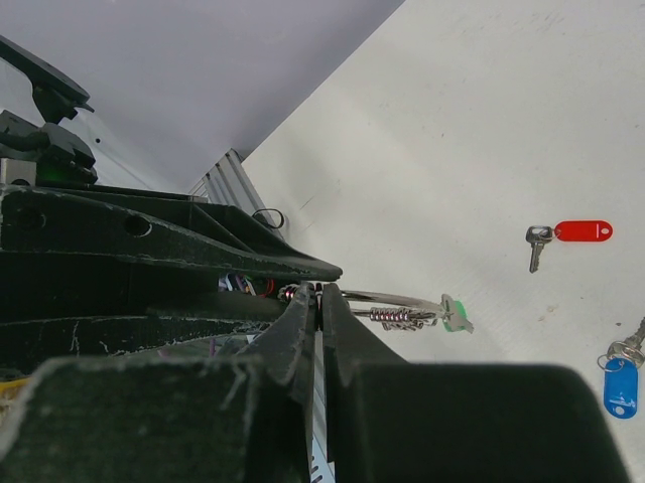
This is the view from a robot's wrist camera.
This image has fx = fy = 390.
- Looking at this photo, what's the depth of the red key at (574,230)? Give it in millimeters. Roughly is fine.
- 394 mm
- Tell me how far the end effector's fingertips are from the blue-tagged key at (621,372). Give it in millimeters. Roughly is fine.
- 323 mm
- How far do the fingertips need to slide left or right to match up with the red key at (574,230)? Give it in millimeters. Roughly is fine.
- right 256 mm
